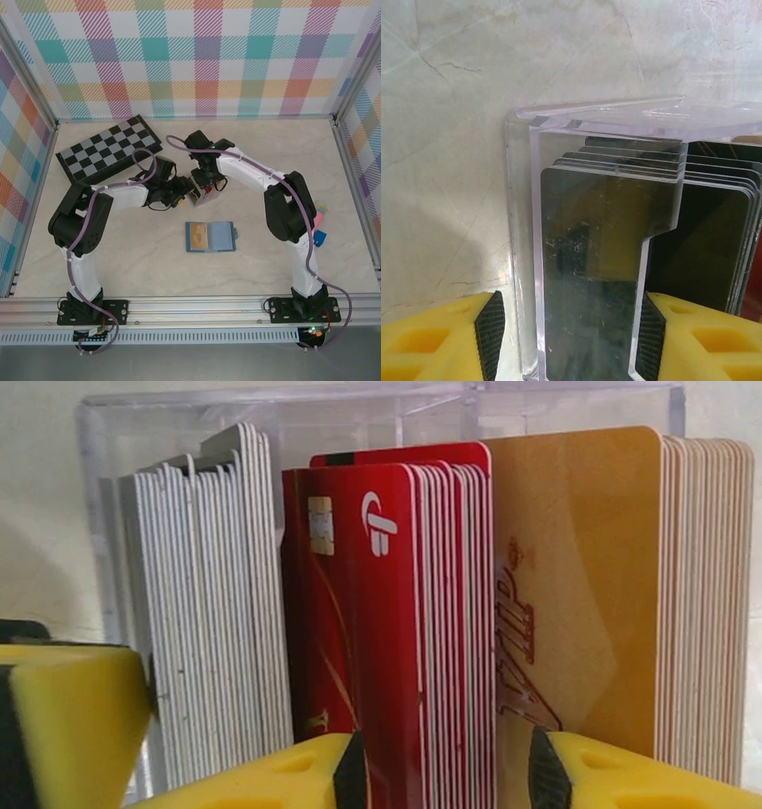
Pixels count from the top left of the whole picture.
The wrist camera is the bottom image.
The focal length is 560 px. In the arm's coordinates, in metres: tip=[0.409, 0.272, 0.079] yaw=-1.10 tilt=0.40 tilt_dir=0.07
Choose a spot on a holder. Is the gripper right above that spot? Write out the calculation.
Holder: at (388, 405)
Going straight down, the gripper lands at: (448, 763)
Offset right in the image ≈ -0.004 m
Offset up in the image ≈ 0.068 m
Image right, in the arm's axes = (cos(yaw), sin(yaw)) = (cos(-1.10), sin(-1.10)) = (0.454, -0.891)
Image up, in the arm's axes = (-sin(yaw), cos(yaw)) = (0.891, 0.454)
Move = offset right · image right + offset up · image up = -0.004 · (0.454, -0.891) + 0.068 · (0.891, 0.454) = (0.059, 0.034) m
New position = tip + move = (0.409, 0.272) + (0.059, 0.034) = (0.468, 0.306) m
Distance to move = √(0.059² + 0.034²) = 0.068 m
Lined up (within 0.02 m)? 0.068 ≥ 0.02, so no
